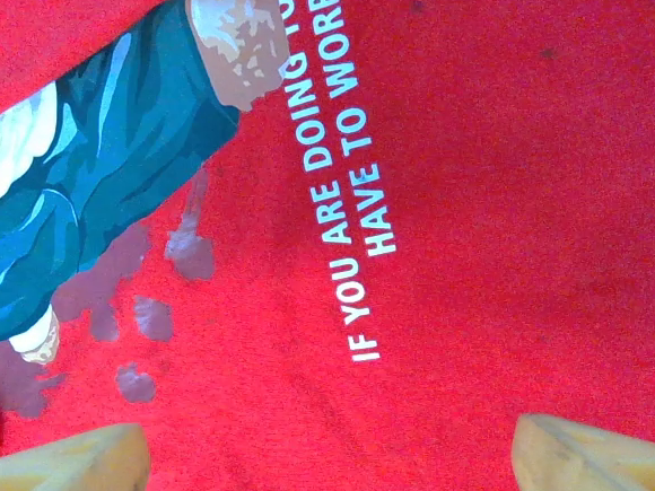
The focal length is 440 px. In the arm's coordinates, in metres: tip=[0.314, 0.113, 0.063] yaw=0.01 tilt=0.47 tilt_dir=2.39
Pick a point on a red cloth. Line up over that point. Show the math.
Red cloth: at (523, 115)
Going straight down, the gripper lands at: (381, 368)
Gap right in the picture: about 0.040 m
Gap up in the picture: about 0.072 m
Picture right, in the arm's axes = (cos(yaw), sin(yaw)) = (cos(0.01), sin(0.01)) = (1.000, 0.010)
Picture up, in the arm's axes = (-sin(yaw), cos(yaw)) = (-0.010, 1.000)
Move = gap right * picture right + gap up * picture up = 0.040 * (1.000, 0.010) + 0.072 * (-0.010, 1.000) = (0.039, 0.072) m
Target = tip + move = (0.314, 0.113) + (0.039, 0.072) = (0.353, 0.185) m
Length of the move = sqrt(0.039^2 + 0.072^2) = 0.082 m
Lined up already (within 0.02 m)? 0.082 >= 0.02, so no
